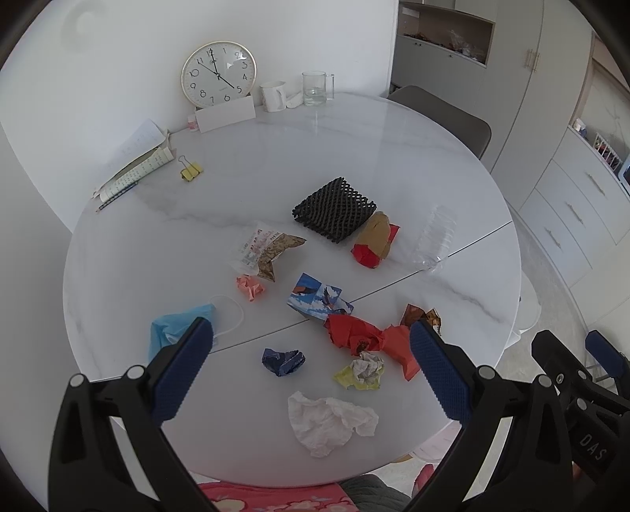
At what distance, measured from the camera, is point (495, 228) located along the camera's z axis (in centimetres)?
42.9

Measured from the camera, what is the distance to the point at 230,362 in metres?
0.30

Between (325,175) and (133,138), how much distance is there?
719 mm

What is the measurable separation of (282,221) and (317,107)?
1.792ft

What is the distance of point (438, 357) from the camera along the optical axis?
0.08 metres

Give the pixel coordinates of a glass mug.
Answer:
(315, 88)

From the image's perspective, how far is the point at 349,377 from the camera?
0.896 ft

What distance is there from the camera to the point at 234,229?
0.43 metres

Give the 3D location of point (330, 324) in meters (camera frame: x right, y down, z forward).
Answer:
(0.026, 0.087, 0.300)

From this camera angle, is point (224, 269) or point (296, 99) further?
point (296, 99)

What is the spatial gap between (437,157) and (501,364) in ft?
3.69

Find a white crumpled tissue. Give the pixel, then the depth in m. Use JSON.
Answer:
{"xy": [328, 419], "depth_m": 0.246}

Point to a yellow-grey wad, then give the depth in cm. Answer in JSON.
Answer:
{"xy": [362, 371], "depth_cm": 25.8}

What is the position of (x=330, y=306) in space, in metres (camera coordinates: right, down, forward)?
(0.026, 0.064, 0.308)

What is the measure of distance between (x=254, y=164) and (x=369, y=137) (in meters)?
0.33

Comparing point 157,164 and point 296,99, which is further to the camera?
point 296,99

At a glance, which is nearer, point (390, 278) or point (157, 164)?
point (390, 278)

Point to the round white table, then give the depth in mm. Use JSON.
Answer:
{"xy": [275, 169], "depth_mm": 529}

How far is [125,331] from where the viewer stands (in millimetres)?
321

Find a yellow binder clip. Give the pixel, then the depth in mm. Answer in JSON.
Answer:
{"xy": [191, 171], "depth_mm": 523}

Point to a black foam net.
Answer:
(334,208)

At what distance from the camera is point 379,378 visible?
0.883ft

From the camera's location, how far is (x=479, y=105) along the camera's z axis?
1330mm
